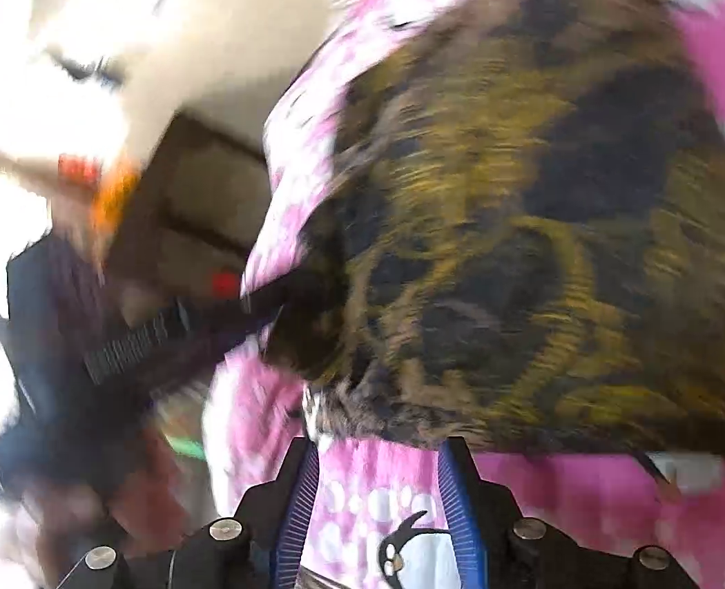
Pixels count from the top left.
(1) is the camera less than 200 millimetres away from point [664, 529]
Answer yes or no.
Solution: yes
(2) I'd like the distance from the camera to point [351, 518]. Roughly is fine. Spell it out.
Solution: two hundred two millimetres
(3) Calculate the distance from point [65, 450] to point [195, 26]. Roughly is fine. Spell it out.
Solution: one thousand six hundred seventy-eight millimetres
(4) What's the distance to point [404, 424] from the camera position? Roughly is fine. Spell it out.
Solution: one hundred eighty-seven millimetres
